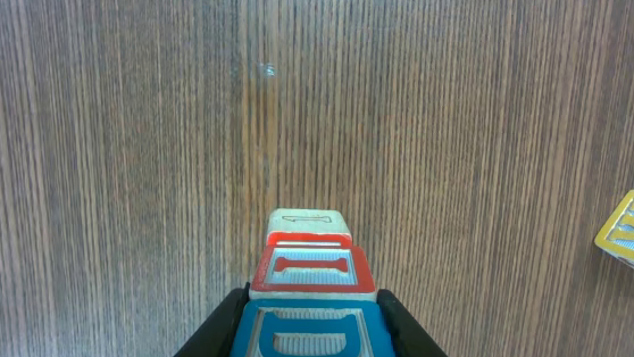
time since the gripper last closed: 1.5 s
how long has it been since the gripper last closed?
it's been 1.5 s since the gripper last closed.
Where along the depth axis is pixel (572, 268), counting from the camera (cm)? Digits only.
17.3
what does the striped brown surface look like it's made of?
it looks like wood or a wood-grain laminate.
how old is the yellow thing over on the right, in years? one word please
unknown
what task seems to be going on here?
stacking or lining up toy blocks
